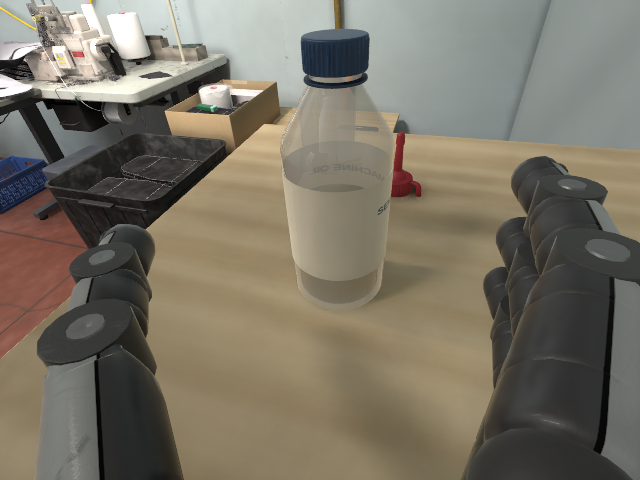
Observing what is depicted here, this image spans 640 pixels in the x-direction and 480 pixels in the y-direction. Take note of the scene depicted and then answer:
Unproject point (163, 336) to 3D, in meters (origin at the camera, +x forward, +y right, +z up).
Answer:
(0.244, -0.110, -0.068)

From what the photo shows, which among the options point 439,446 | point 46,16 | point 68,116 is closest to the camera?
point 439,446

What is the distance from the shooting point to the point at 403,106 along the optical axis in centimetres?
161.6

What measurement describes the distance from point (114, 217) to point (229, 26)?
1.108m

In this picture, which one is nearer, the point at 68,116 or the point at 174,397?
the point at 174,397

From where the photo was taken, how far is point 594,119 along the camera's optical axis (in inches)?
30.38

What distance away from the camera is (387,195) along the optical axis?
0.209m

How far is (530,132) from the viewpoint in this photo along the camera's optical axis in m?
1.248

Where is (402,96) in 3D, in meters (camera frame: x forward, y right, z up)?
(1.590, 0.376, 0.655)

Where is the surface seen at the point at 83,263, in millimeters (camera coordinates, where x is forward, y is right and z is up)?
(111, -76, -8)

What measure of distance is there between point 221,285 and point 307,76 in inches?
6.77

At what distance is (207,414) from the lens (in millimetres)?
200

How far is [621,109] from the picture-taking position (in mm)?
667

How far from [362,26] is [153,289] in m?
1.545

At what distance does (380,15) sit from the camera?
4.673 ft

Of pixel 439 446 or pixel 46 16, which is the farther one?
pixel 46 16

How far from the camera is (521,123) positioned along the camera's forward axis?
54.85 inches

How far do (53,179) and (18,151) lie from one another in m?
2.164

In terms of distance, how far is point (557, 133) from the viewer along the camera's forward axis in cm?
98.2

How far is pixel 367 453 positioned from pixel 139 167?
4.458 ft

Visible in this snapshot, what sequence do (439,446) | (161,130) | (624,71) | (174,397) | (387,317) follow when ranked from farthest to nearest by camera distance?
(161,130) > (624,71) > (387,317) > (174,397) > (439,446)

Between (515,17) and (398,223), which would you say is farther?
(515,17)

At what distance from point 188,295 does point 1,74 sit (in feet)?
5.845
